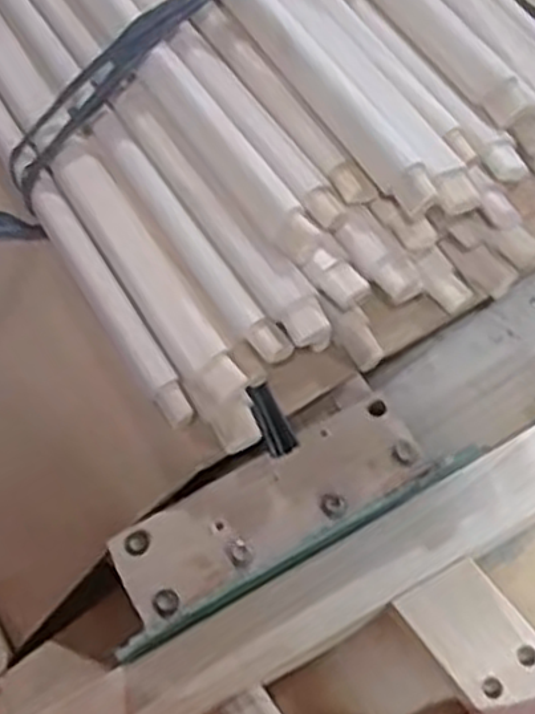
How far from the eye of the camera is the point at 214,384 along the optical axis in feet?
1.55

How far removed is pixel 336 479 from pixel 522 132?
0.732ft

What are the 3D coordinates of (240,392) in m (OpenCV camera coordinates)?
(-0.014, 0.017, 0.482)

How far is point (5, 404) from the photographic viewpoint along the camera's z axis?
1.814 feet

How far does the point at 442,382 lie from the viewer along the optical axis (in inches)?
22.89

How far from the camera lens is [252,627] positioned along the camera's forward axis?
0.49 metres

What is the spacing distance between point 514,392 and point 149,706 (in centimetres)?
27.9

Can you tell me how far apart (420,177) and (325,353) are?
0.372ft

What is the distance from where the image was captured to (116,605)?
0.53 meters

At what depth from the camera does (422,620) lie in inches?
19.29

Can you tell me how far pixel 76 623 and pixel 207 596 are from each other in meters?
0.10

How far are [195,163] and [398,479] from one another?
0.669 ft

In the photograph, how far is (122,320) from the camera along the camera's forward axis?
0.52 meters

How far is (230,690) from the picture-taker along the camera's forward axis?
1.556 ft

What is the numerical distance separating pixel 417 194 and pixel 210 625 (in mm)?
245

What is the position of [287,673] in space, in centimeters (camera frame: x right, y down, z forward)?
(1.0, 16.6, 51.0)

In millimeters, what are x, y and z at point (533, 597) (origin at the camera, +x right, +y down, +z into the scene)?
(145, 130, 527)

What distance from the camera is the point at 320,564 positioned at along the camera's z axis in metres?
0.50
